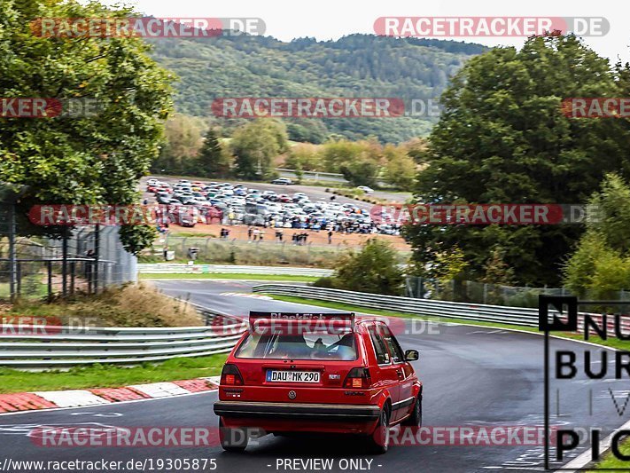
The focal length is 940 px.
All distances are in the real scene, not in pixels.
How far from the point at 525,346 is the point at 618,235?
770 inches

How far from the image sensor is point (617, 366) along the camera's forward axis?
329 inches

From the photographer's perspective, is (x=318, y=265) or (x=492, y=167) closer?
(x=492, y=167)

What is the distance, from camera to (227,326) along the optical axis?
24821mm

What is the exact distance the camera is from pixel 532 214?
173ft

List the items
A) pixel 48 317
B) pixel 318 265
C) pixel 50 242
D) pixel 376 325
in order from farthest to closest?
pixel 318 265 > pixel 50 242 > pixel 48 317 > pixel 376 325

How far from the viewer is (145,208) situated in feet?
91.9

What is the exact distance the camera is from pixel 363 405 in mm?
9972

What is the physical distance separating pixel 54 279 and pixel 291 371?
15993mm

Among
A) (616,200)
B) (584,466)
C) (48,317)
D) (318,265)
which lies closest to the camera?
(584,466)

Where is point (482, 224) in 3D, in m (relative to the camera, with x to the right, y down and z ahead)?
(9.28, -0.69, 52.04)

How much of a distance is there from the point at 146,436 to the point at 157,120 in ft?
61.7

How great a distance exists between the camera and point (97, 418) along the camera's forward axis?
1281 centimetres

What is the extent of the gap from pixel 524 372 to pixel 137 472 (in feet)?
46.2

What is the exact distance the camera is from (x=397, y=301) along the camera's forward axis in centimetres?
4652

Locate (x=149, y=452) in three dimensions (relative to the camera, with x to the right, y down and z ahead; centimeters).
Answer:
(-177, 230, 1008)

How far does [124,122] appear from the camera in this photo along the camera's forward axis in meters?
27.0

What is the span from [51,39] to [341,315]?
17696 millimetres

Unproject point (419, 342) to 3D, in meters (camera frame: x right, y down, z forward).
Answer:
(3.49, 3.52, 31.37)

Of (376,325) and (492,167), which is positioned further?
(492,167)

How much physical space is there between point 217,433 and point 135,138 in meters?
17.1

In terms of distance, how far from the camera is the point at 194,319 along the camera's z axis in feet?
89.6

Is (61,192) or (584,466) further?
(61,192)
